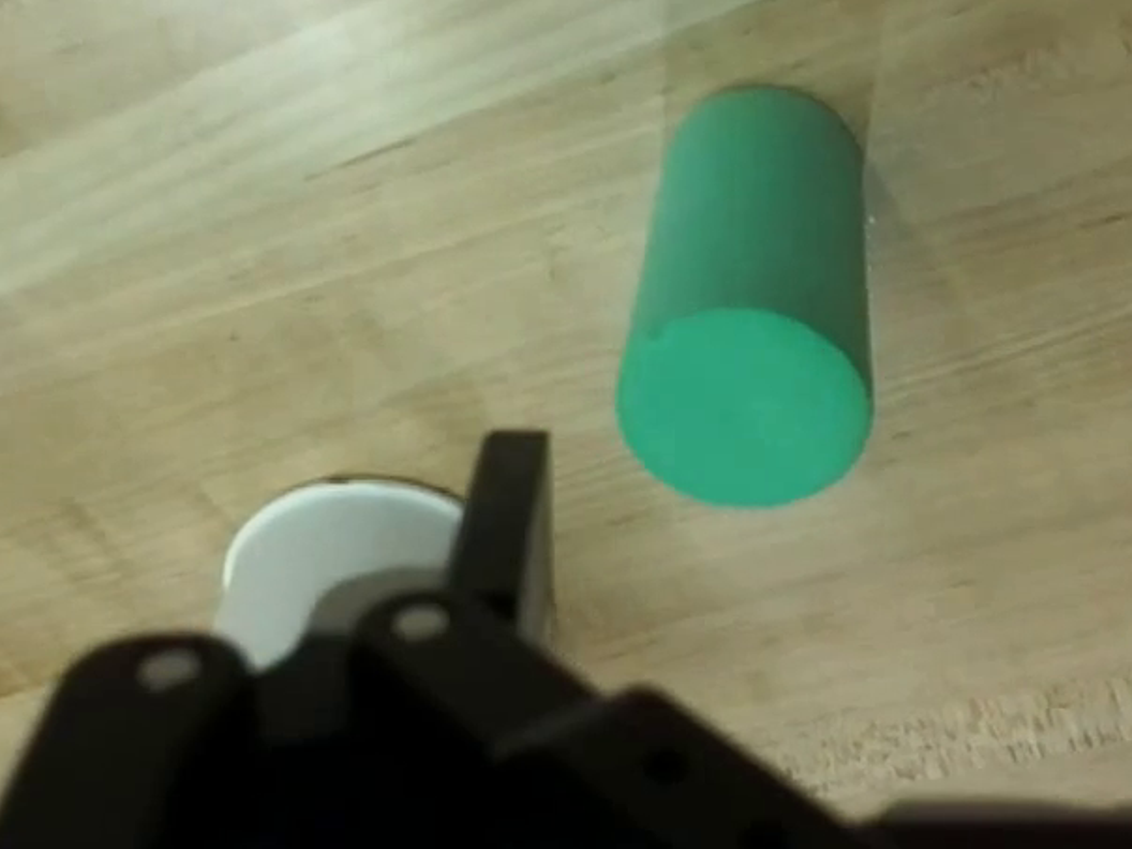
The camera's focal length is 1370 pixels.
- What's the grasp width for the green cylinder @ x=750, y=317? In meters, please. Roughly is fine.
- 0.04m
